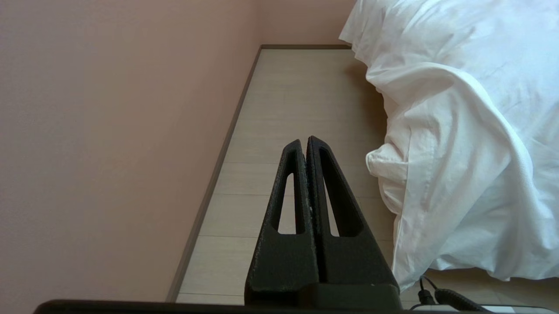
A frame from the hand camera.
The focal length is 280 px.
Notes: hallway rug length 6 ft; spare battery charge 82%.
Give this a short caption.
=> A closed black gripper above a pale floor beside rumpled white fabric.
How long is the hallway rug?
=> The hallway rug is 6 ft long.
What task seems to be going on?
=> No clear task is visible; the gripper is closed, with its fingers together, and doesn't appear to be holding anything.
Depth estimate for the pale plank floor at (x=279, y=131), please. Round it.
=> 146 cm, roughly.
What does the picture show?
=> A black two-fingered gripper points toward a narrow strip of pale floor between a pinkish wall and draped white fabric, with dark cables at the lower right.
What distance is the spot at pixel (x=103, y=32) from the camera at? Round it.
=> 47 cm from the camera.
